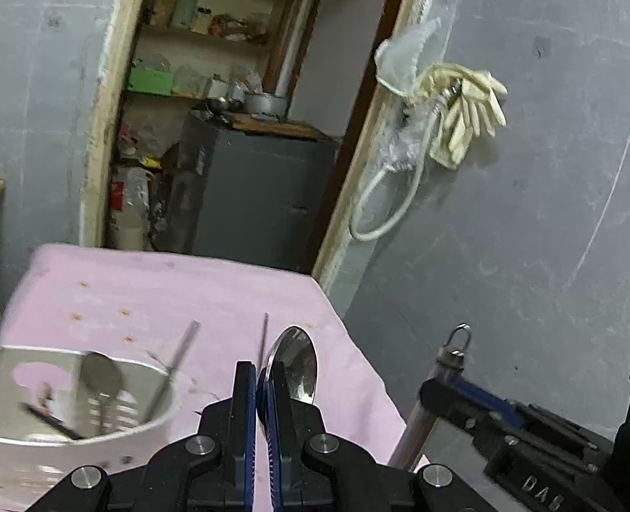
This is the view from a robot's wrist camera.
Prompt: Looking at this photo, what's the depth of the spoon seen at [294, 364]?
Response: About 12 centimeters.

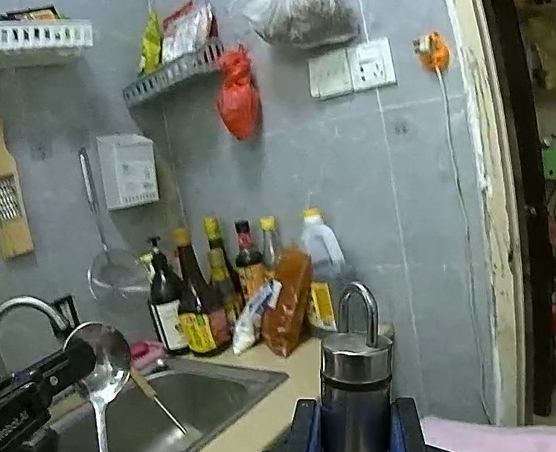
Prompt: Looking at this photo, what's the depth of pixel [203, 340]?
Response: About 90 centimeters.

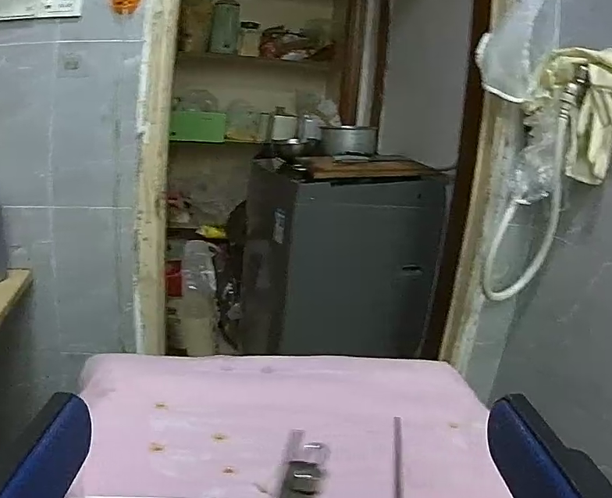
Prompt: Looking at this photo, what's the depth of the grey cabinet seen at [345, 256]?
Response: About 134 centimeters.

